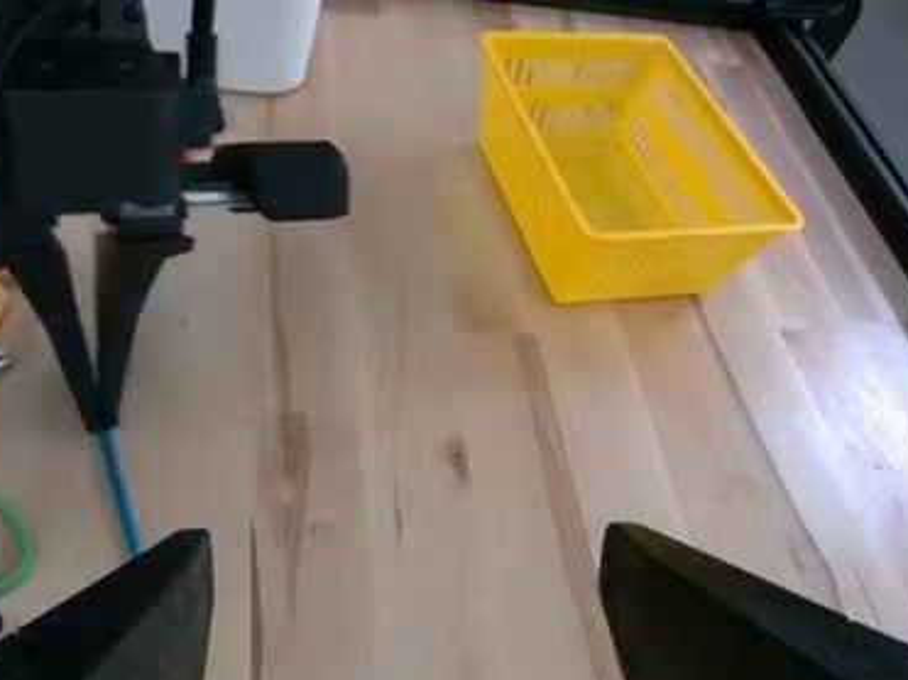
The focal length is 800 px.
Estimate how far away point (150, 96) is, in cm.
20.5
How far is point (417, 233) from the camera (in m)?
0.399
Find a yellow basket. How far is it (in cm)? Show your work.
Pixel: (644, 196)
Opposite edges: (507, 204), (715, 105)
Apparent size = sqrt((715 - 507)^2 + (204 - 105)^2) = 230 px
True size ≈ 11.9 cm
Distance from the camera = focal length * true size / apparent size = 800 * 11.9 / 230 = 41.4 cm
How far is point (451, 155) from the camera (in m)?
0.439
